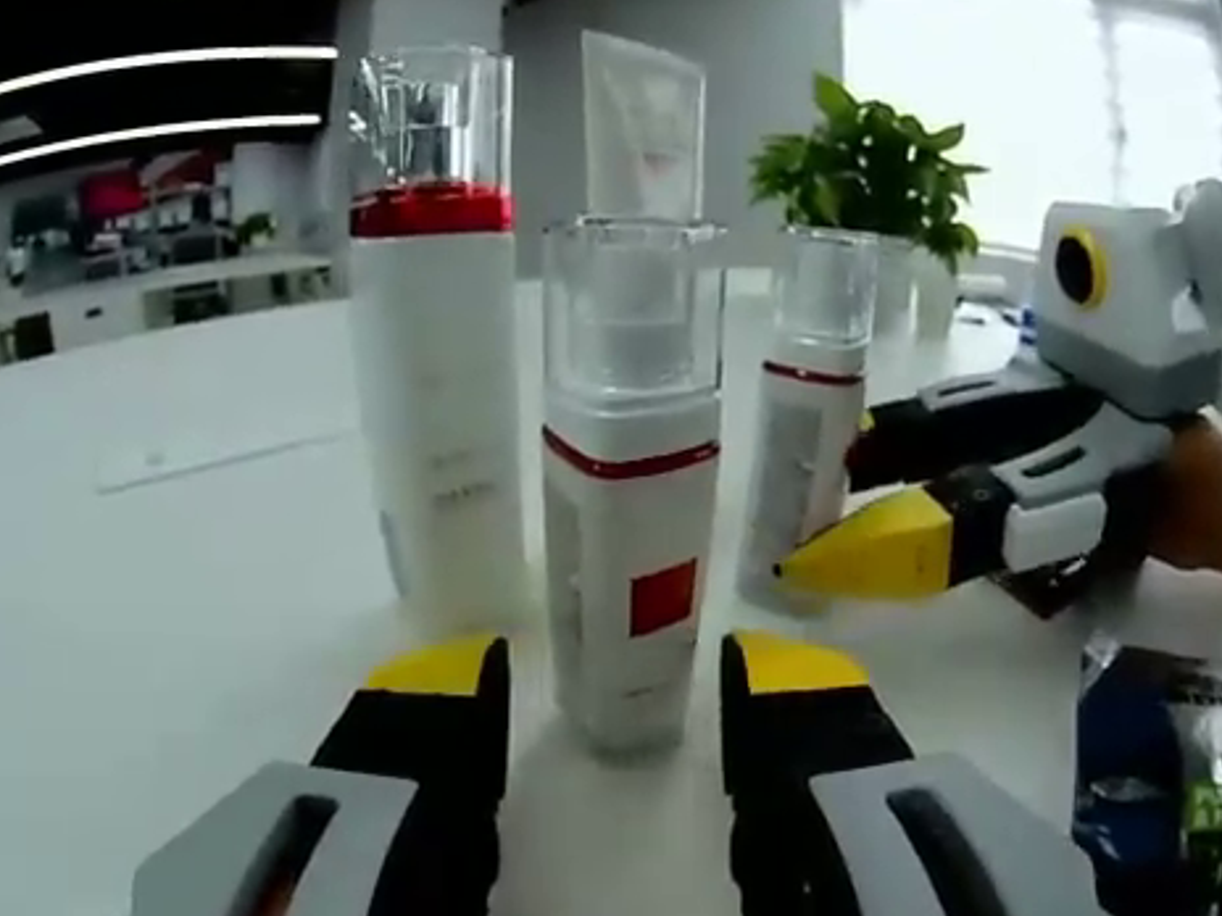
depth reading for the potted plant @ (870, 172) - 27.5 inches.
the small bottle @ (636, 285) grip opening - 1.2 inches.
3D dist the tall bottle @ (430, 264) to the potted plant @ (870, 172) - 30.2 inches.
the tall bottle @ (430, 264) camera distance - 4.9 inches.
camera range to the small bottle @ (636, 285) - 3.4 inches.
